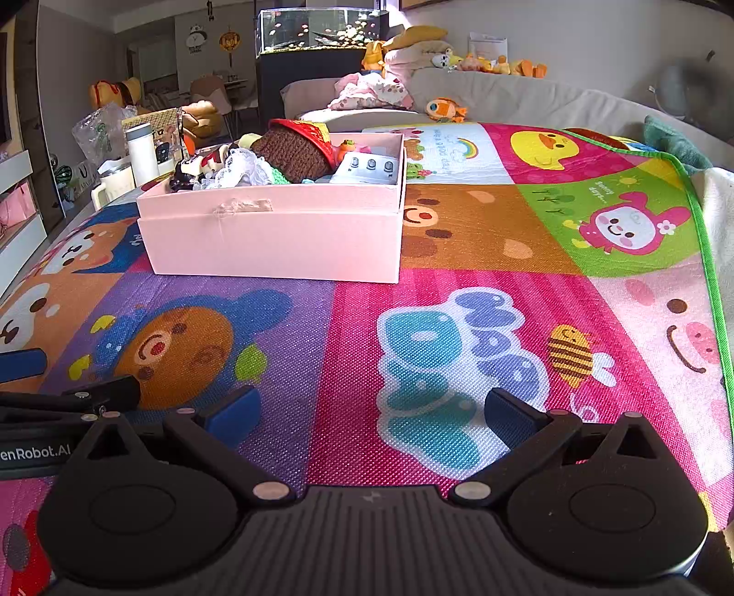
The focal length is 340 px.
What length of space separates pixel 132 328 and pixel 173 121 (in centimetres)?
87.4

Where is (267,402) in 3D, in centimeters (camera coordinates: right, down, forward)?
(-4.9, 4.3, 15.0)

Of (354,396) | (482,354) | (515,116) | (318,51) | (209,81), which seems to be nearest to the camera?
(354,396)

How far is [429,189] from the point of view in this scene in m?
0.367

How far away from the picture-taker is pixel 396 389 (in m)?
0.156

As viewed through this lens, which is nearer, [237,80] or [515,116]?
[515,116]

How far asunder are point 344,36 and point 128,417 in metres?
2.644

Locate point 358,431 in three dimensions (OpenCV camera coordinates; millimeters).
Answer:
(-5, 52, 139)

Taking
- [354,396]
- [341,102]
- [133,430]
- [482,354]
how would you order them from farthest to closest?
[341,102]
[482,354]
[354,396]
[133,430]

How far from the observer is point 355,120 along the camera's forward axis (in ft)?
4.314

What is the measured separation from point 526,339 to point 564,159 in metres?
0.370

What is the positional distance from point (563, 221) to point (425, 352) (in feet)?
0.806

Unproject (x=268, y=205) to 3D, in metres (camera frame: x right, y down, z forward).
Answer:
(-0.063, -0.063, 0.194)

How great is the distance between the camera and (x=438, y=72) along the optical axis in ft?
4.637

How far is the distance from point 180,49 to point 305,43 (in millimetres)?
3537

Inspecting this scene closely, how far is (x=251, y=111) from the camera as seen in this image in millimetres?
3294

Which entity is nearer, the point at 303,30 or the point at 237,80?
the point at 303,30

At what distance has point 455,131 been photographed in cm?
45.8

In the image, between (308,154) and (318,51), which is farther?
(318,51)

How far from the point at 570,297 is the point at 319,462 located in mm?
196

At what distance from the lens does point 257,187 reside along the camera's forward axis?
18.8cm

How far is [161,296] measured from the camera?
0.215 m

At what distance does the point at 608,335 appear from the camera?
0.596ft
